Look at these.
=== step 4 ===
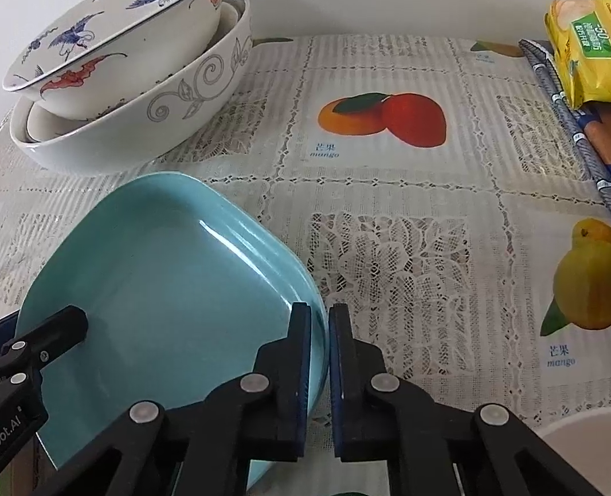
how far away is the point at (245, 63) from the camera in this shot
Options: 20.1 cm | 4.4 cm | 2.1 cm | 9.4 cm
20.1 cm

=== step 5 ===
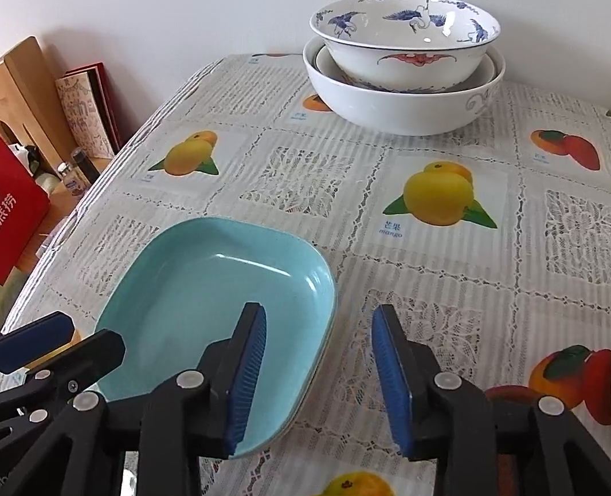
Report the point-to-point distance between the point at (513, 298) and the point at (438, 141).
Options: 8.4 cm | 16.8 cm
16.8 cm

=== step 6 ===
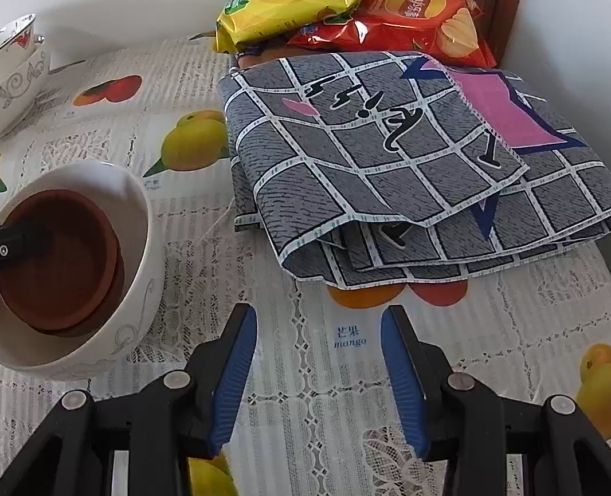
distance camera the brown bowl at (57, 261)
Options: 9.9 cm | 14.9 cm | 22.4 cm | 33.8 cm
14.9 cm

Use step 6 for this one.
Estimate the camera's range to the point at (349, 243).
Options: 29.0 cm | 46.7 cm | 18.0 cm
18.0 cm

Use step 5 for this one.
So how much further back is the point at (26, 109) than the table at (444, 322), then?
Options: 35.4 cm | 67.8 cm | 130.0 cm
35.4 cm

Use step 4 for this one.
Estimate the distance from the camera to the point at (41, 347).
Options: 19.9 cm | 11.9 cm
11.9 cm

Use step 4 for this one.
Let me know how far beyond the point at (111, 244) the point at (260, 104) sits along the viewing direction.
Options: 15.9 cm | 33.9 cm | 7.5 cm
7.5 cm

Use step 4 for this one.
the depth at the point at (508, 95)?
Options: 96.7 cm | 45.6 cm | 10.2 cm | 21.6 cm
21.6 cm

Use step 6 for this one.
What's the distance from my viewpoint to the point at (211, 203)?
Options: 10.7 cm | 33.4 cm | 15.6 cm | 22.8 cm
22.8 cm

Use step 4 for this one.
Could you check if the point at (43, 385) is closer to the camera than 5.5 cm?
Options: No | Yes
No

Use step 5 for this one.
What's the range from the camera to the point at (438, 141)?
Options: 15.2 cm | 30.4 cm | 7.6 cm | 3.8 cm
30.4 cm

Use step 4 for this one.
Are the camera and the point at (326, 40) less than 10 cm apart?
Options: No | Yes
No

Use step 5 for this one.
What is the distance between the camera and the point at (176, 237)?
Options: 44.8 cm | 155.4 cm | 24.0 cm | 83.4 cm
24.0 cm

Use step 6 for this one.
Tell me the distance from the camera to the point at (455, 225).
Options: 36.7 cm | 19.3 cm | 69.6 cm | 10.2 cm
19.3 cm

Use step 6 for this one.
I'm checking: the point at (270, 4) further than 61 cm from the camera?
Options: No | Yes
No

